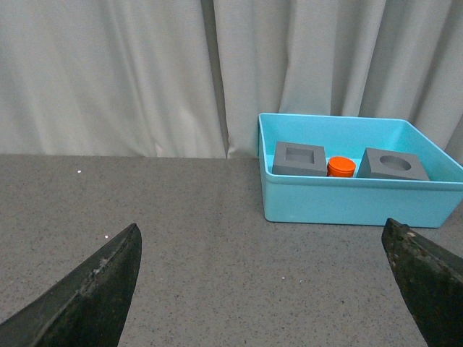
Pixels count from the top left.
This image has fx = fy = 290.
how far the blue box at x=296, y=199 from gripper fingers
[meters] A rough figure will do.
roughly 0.36m
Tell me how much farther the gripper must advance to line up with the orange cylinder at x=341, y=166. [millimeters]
Around 364mm to go.
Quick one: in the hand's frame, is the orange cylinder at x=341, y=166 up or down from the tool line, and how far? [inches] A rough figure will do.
Move the gripper 7in down.
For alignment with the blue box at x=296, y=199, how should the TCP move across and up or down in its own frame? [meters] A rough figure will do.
Go 0.09m right and 0.19m down.
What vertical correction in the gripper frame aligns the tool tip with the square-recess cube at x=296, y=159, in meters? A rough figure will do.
It's 0.16m down in the gripper's frame.
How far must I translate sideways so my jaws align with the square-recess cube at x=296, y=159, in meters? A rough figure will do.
0.11m right or so.
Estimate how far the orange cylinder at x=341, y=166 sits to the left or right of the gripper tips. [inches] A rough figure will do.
About 7in right.
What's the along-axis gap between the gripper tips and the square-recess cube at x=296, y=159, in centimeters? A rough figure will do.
Approximately 38cm.
